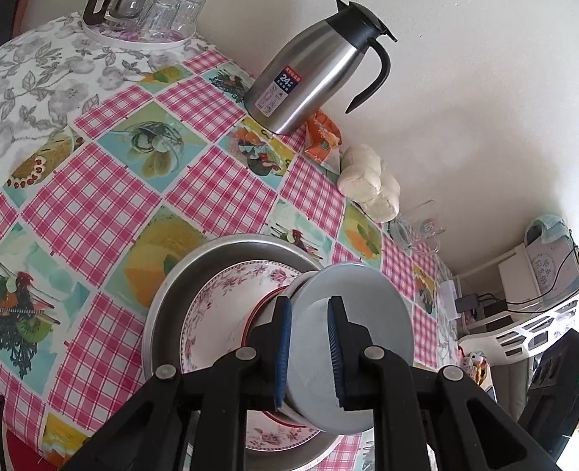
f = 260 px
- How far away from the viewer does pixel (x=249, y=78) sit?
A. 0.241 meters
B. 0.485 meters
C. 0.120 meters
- B. 0.485 meters
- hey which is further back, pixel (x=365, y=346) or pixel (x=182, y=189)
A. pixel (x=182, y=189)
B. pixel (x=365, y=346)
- A. pixel (x=182, y=189)
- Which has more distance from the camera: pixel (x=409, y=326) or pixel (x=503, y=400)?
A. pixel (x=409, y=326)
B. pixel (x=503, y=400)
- B. pixel (x=503, y=400)
